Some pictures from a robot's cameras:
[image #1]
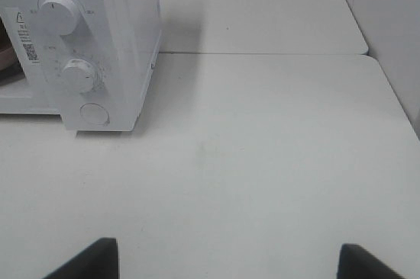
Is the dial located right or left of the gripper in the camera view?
Left
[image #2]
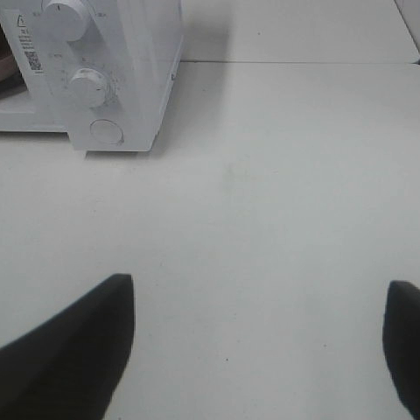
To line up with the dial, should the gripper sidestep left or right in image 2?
Left
